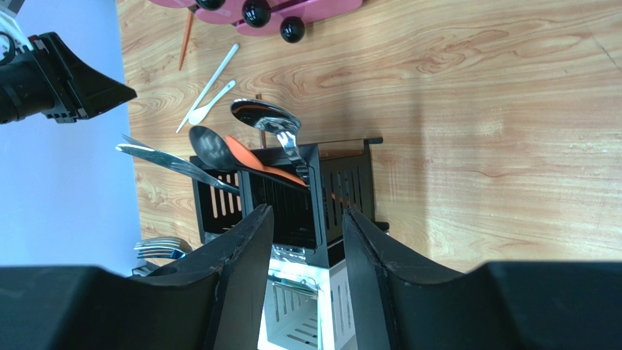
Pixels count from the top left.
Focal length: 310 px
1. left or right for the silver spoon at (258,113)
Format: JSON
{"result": "left"}
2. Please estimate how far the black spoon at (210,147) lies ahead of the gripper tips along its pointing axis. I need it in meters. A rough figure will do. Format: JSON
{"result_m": 0.12}
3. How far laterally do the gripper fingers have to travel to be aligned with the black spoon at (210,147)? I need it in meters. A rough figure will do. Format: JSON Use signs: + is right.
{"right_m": -0.09}
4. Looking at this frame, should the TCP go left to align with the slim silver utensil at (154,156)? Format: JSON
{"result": true}
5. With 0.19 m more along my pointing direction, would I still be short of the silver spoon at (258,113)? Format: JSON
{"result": false}
